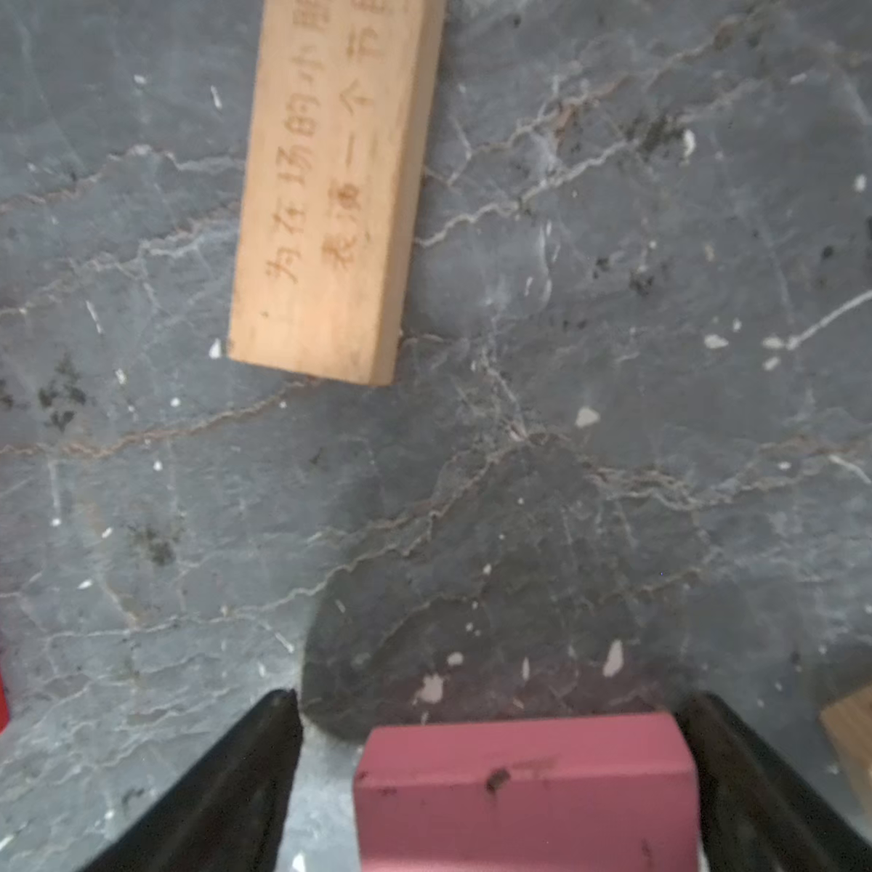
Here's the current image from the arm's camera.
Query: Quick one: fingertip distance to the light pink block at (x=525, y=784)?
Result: 0.7 inches.
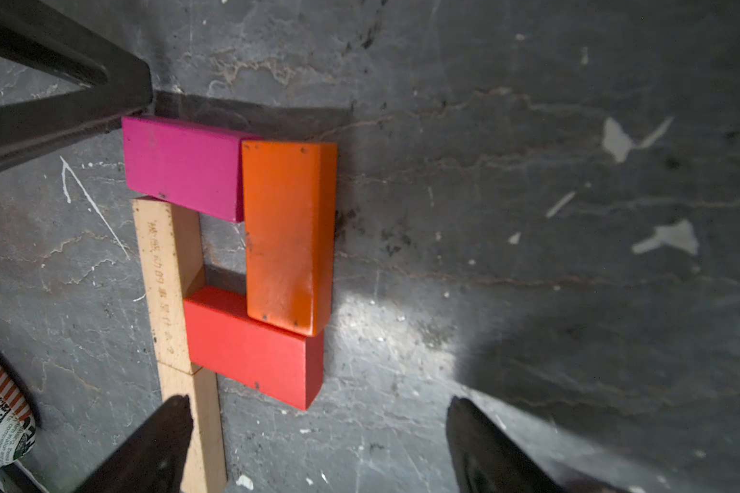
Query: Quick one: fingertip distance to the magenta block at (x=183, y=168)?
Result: 3.6 inches.
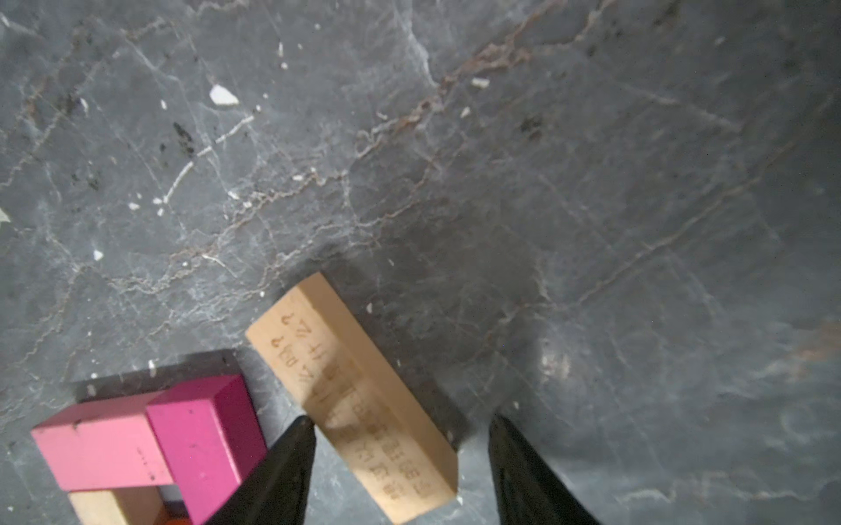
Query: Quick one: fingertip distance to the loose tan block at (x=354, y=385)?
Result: 1.0 inches.
